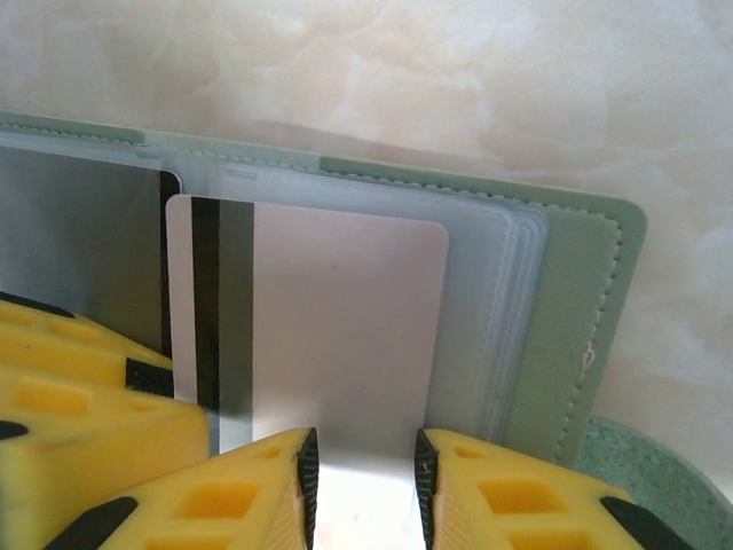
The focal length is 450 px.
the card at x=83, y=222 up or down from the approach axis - up
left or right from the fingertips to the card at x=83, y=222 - left
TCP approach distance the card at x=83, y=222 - 3 centimetres
